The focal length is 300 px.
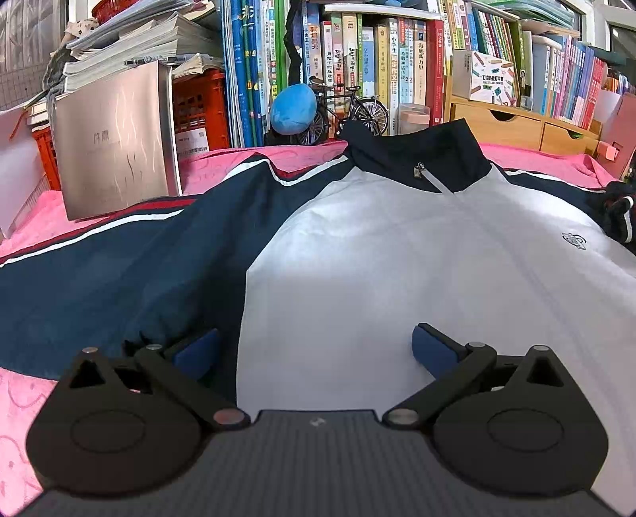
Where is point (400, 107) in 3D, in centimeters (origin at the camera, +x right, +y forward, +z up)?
(13.9, 44.4, 25.7)

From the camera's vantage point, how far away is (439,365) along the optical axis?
0.364ft

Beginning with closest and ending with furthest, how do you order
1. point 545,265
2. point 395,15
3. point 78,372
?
point 78,372, point 545,265, point 395,15

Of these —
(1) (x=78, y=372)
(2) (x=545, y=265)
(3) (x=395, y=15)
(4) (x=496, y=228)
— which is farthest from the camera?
(3) (x=395, y=15)

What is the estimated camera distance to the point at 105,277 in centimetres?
19.2

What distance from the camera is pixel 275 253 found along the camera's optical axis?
7.84 inches

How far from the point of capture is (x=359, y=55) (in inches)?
15.51

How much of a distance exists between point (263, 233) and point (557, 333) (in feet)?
0.698

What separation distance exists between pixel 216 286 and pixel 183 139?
327 millimetres

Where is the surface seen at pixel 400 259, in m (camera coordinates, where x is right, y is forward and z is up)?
(0.056, 0.197, 0.001)

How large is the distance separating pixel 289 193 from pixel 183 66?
20.6cm

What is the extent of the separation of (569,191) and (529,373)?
373 mm

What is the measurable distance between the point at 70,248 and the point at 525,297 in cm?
39.8

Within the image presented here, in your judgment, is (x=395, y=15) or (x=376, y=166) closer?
(x=376, y=166)

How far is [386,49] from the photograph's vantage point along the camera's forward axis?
395mm

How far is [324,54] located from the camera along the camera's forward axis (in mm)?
381

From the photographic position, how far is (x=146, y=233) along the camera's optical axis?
0.234 meters

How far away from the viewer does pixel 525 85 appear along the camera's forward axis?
1.424ft

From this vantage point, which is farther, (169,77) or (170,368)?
(169,77)

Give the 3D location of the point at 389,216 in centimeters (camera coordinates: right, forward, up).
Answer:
(5.8, 23.9, 3.5)

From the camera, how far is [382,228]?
0.739ft

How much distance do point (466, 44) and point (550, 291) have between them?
1.639 feet
